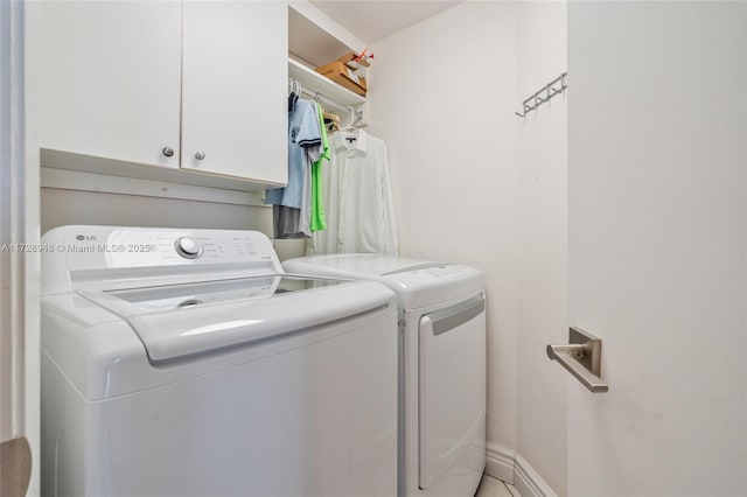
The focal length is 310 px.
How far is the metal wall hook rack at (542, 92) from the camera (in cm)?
133.6
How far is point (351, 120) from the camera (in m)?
2.203
